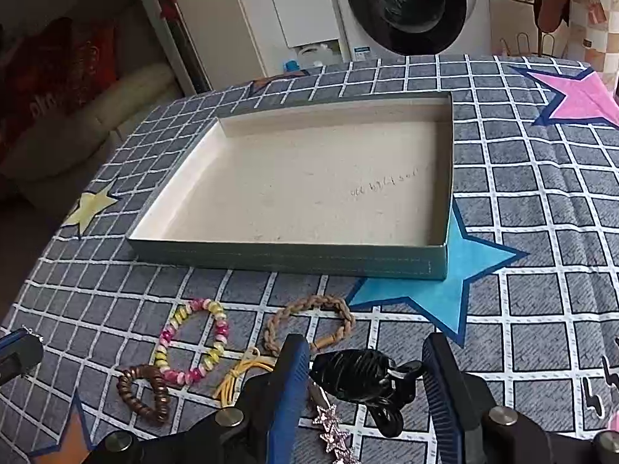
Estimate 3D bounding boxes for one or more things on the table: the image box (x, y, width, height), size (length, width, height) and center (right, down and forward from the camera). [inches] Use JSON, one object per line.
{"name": "brown braided bracelet", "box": [117, 365, 52, 60], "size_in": [2.2, 1.6, 0.7], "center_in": [-5.0, 4.6, 9.8]}

